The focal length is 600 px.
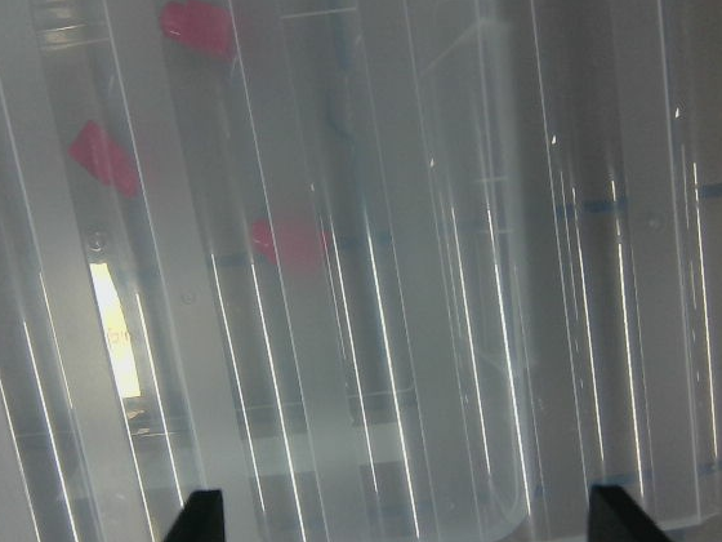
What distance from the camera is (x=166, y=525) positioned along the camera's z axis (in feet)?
1.177

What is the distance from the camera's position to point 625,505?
0.433 feet

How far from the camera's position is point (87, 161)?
1.150 feet

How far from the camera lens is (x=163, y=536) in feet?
1.175
